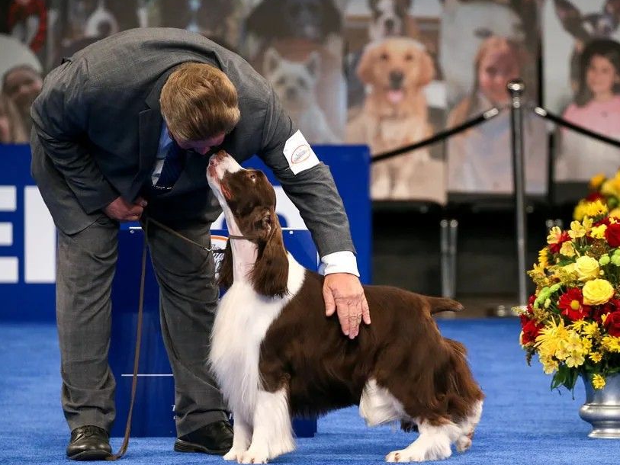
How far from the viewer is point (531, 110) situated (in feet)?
58.4

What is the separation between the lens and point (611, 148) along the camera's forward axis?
2113 centimetres

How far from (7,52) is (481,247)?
457 centimetres

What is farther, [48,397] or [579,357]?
[48,397]

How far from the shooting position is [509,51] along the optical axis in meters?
21.1

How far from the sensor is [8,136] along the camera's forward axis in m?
20.8

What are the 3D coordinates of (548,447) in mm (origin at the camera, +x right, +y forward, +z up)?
(820, 8046, -740)

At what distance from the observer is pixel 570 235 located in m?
8.86

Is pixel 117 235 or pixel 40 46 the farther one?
pixel 40 46

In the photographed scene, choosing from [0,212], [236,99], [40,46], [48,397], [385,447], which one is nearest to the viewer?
[236,99]

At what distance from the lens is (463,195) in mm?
21036

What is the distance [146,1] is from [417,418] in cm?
1403

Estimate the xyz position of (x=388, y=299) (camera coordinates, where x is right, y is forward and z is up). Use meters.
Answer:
(0.25, 7.54, -0.22)

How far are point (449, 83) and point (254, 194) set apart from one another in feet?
45.8

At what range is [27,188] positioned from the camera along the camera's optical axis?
16018 millimetres

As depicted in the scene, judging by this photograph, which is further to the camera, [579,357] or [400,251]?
[400,251]

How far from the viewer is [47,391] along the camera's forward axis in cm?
1129

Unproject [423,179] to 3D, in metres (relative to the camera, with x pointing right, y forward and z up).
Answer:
(1.02, 21.04, 0.48)

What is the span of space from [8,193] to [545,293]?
791 cm

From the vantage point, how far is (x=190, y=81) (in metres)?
6.73

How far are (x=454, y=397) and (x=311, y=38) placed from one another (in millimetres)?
13812

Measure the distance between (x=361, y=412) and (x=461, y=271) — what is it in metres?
13.7

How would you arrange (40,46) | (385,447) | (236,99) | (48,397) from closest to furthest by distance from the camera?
(236,99) → (385,447) → (48,397) → (40,46)
